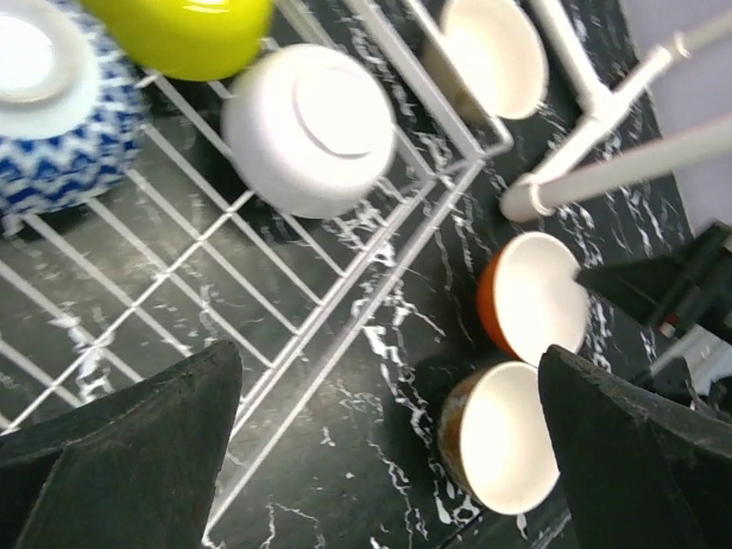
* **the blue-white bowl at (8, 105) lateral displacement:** 0.156 m left
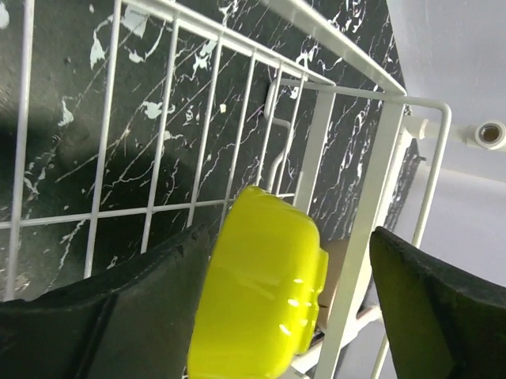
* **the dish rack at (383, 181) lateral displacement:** 0.064 m right
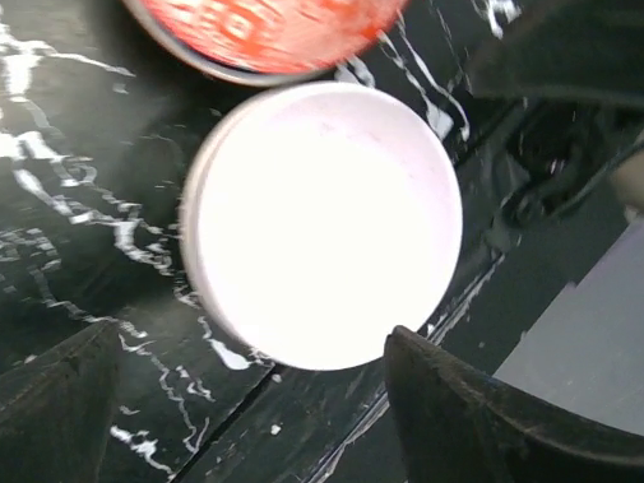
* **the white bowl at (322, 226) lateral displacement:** 0.026 m right
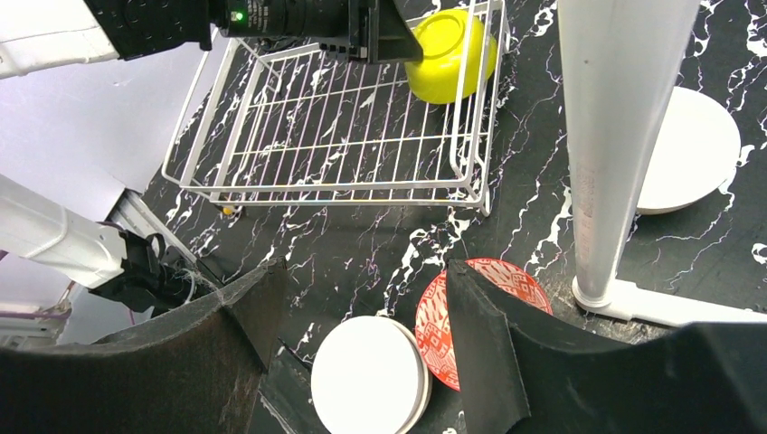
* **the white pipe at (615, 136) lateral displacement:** 0.069 m right
